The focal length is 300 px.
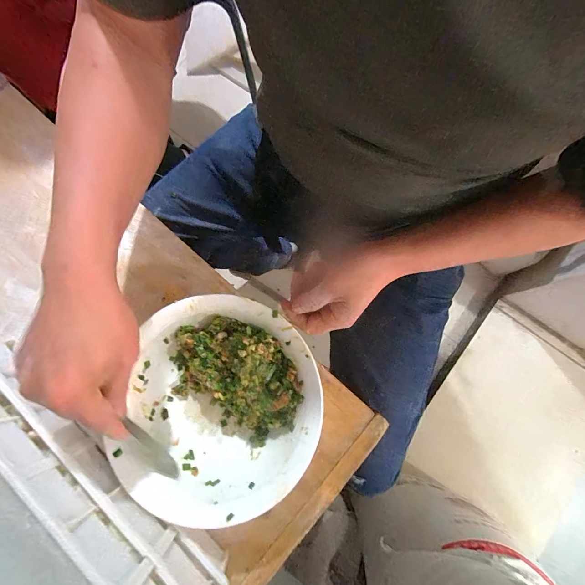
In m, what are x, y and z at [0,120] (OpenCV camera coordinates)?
(-0.455, -0.268, 0.464)

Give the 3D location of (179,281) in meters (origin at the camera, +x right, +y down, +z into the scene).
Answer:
(-0.152, -0.014, 0.401)

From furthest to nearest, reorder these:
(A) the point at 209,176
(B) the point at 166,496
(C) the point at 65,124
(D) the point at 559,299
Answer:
(D) the point at 559,299
(A) the point at 209,176
(B) the point at 166,496
(C) the point at 65,124

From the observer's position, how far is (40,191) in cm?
44.2

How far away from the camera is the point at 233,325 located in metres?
0.328

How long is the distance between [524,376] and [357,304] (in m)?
0.928

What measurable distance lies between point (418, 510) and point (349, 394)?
532 millimetres

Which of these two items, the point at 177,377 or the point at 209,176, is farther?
the point at 209,176

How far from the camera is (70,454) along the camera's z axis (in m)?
0.280

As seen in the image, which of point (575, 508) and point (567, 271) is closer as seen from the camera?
point (567, 271)

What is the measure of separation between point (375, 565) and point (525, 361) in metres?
0.728

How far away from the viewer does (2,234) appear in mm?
426

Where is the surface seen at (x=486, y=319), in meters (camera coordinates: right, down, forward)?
(0.615, 0.084, 0.942)

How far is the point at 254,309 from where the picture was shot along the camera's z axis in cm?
32.3

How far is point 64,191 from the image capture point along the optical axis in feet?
0.810

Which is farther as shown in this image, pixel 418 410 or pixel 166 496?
pixel 418 410

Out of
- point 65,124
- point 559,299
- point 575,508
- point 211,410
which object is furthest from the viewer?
point 575,508

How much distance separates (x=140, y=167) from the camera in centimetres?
27.8

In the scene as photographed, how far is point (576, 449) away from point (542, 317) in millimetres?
377

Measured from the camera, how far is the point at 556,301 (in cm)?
86.9

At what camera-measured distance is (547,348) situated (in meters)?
0.919

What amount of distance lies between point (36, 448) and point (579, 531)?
1443mm

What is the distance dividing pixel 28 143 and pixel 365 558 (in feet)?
3.328
